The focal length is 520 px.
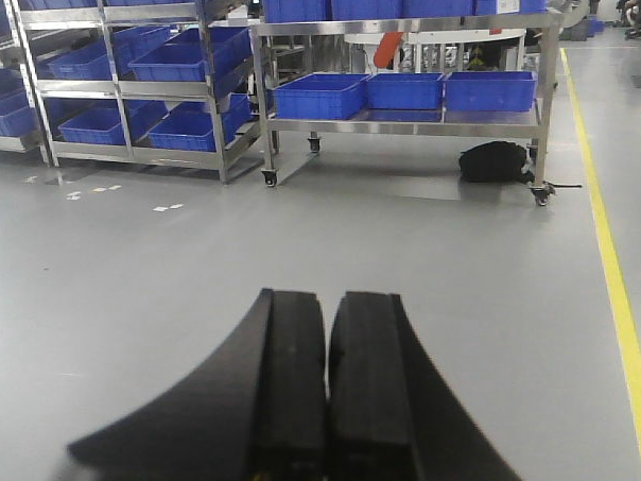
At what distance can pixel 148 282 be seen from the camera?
1952mm

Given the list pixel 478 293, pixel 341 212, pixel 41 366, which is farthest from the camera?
pixel 341 212

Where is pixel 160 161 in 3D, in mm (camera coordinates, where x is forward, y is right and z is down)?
(3019, -925, -456)

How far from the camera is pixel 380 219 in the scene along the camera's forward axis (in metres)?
2.39

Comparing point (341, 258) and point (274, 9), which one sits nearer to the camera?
point (341, 258)

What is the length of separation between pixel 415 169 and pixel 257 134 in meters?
1.00

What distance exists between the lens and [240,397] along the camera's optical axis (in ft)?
0.26

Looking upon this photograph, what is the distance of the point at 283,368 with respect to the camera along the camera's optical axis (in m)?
0.09

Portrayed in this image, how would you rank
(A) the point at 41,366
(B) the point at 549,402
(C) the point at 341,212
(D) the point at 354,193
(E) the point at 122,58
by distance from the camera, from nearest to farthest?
(B) the point at 549,402 < (A) the point at 41,366 < (C) the point at 341,212 < (D) the point at 354,193 < (E) the point at 122,58

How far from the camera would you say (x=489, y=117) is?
8.476ft

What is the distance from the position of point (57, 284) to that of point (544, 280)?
5.797 ft

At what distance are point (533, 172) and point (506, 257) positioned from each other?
0.86 metres

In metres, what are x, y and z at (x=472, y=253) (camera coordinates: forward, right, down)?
(2.071, 0.595, 0.049)

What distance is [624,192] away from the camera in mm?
2581

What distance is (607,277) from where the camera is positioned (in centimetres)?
188.6

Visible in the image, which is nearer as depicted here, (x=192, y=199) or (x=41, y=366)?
(x=41, y=366)

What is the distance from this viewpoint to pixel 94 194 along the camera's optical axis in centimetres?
283.1

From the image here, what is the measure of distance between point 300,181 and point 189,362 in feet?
5.12

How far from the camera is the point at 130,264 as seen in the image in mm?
2083

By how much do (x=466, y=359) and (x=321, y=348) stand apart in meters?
1.50

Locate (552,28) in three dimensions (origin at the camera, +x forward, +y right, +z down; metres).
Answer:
(2.275, 1.011, -0.927)

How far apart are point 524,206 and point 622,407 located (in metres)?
1.30
